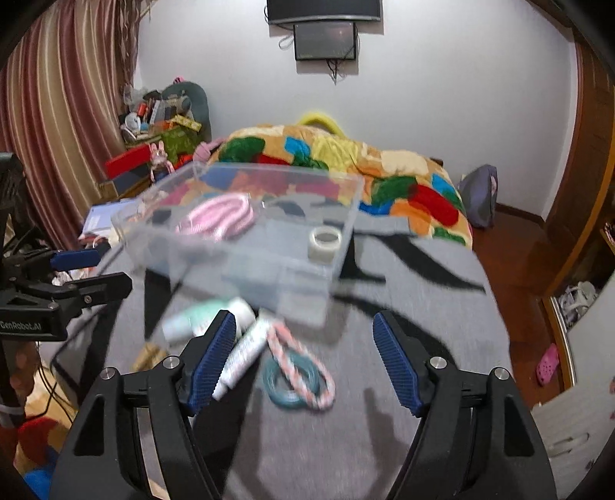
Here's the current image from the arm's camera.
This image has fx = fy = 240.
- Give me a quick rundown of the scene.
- An open gripper with blue pads is over a surface covered in grey and black cloth, with a few small items in front of a clear plastic bin. The bin has a pink looped item and a white roll in it, and a colourful blanket lies behind it. Further back there's a pale wall with dark screens, striped curtains on the left and a wooden door on the right.
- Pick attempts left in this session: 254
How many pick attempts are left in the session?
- 254 pick attempts
- Looking at this photo, what's the depth of the white tape roll at (326, 239)?
- Roughly 25.6 centimetres.
- Is the colourful patchwork quilt at (346, 162) in front of the white tube at (246, 350), as seen from the camera? Return a boolean.
- false
- Tell me: the spot at (495, 233) or the mint bottle at (188, 317), which is nearer the camera?
- I'd say the mint bottle at (188, 317).
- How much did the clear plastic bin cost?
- I can't tell what the bin cost from a photo.
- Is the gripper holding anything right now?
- No, the jaws are open and nothing is held between them.
